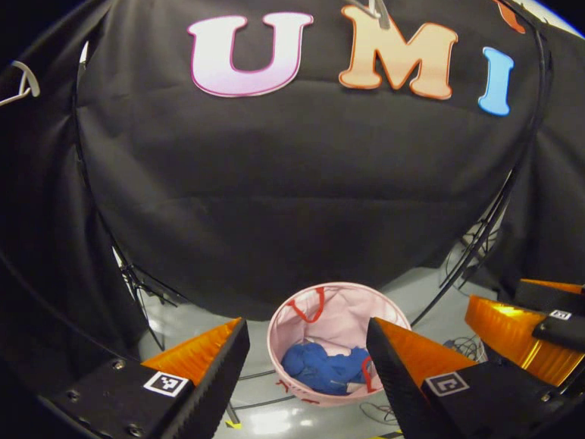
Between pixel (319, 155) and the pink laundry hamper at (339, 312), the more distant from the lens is the pink laundry hamper at (339, 312).
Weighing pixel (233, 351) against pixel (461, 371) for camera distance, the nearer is pixel (461, 371).
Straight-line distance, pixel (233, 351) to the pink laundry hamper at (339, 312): 660 mm.
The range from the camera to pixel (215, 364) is 94 mm.
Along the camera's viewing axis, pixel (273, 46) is 424 mm out.
